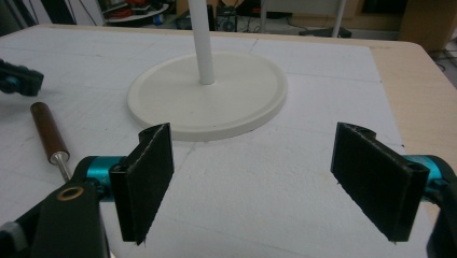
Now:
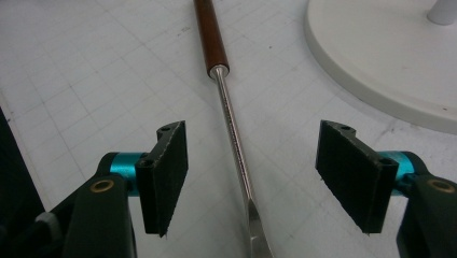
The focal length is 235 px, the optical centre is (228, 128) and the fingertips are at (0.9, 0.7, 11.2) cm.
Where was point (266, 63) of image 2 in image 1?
[104, 140]
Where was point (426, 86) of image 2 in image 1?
[203, 118]
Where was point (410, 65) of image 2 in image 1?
[194, 109]
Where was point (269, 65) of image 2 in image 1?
[106, 140]
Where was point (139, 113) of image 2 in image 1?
out of view
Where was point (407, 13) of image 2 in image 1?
[189, 83]
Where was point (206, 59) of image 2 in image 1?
[46, 152]
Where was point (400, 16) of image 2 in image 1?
[186, 86]
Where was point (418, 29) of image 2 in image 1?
[196, 89]
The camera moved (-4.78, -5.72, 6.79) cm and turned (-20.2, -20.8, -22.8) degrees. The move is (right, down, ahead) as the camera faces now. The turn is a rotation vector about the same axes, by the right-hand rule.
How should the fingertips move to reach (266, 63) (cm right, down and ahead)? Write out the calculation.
Match in image 1: (104, 140)
Lens distortion: small
With the camera's turn undone = (104, 140) rotated by (20.2, 20.8, 22.8) degrees = (214, 28)
Disparity in x = 214 - 266 = -52 px
Pixels from centre = 214 - 228 = -14 px
Depth = (focal length * move right - pixels from centre * move ahead) / disparity = (235 * (-4.78) - (-14) * 6.79) / (-52) = (-1123.3 - (-95.06)) / (-52) = -1028.24 / (-52) = 19.8 cm
Right of the camera = (x - centre x) * depth / focal length = (266 - 228) * 19.8 / 235 = 3.2 cm
Down from the camera = (y - centre y) * depth / focal length = (63 - 128) * 19.8 / 235 = -5.5 cm
Offset = (right, down, depth) - fingertips = (3.2, -5.5, 19.8) - (0.9, 0.7, 11.2) = (2.3, -6.2, 8.6) cm
Between the fingers? no
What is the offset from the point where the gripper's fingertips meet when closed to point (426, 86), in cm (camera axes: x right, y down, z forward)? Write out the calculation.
Match in image 1: (203, 118)
Lens distortion: small
With the camera's turn undone = (203, 118) rotated by (20.2, 20.8, 22.8) degrees = (315, 38)
Disparity in x = 315 - 426 = -111 px
Pixels from centre = 315 - 228 = 87 px
Depth = (focal length * move right - pixels from centre * move ahead) / disparity = (235 * (-4.78) - 87 * 6.79) / (-111) = (-1123.3 - 590.73) / (-111) = -1714.03 / (-111) = 15.4 cm
Right of the camera = (x - centre x) * depth / focal length = (426 - 228) * 15.4 / 235 = 13.0 cm
Down from the camera = (y - centre y) * depth / focal length = (86 - 128) * 15.4 / 235 = -2.8 cm
Offset = (right, down, depth) - fingertips = (13.0, -2.8, 15.4) - (0.9, 0.7, 11.2) = (12.1, -3.5, 4.2) cm
Between the fingers? no
